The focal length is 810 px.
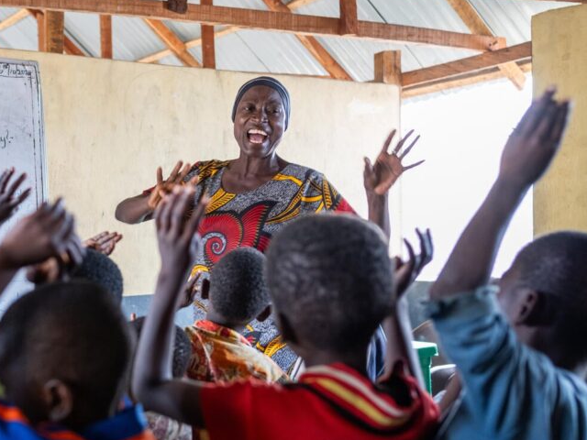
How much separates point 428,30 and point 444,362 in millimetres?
2866

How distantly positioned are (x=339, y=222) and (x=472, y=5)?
6.22 meters

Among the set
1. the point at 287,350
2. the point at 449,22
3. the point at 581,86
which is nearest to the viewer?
the point at 287,350

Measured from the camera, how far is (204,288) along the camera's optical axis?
2.02 meters

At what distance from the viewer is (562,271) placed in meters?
1.32

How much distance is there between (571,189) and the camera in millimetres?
4614

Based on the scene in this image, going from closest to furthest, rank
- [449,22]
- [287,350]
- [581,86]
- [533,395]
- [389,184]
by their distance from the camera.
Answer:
[533,395] < [389,184] < [287,350] < [581,86] < [449,22]

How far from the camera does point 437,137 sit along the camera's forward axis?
32.3 ft

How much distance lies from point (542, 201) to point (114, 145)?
2587mm

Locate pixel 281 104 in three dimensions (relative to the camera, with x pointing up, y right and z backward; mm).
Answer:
(418, -45, -2914)

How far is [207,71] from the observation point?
17.3 feet

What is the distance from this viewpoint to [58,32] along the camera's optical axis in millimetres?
6098

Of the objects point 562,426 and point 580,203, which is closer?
point 562,426

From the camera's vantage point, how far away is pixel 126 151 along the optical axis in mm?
4992

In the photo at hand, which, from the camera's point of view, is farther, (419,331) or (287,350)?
(419,331)

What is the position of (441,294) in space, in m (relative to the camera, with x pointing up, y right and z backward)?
(-0.11, 0.22, -1.21)

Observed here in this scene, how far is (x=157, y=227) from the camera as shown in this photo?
1255 mm

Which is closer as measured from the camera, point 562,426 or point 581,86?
point 562,426

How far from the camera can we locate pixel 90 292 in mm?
1170

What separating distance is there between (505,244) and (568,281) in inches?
378

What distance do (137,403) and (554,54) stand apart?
158 inches

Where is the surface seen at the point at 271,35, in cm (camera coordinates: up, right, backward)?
(205, -25, -898)

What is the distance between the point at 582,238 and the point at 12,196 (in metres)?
1.00
